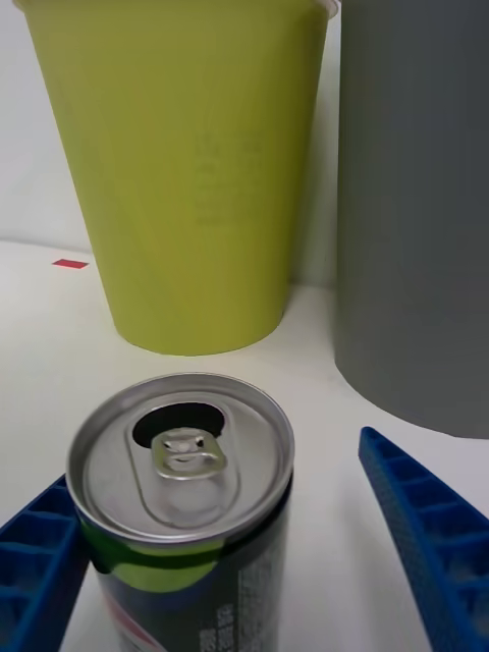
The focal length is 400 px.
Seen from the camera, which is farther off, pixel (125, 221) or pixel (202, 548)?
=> That's pixel (125, 221).
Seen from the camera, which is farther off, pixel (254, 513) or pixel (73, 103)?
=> That's pixel (73, 103).
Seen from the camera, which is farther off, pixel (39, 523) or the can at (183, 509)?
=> That's pixel (39, 523).
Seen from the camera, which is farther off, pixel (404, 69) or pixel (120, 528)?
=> That's pixel (404, 69).
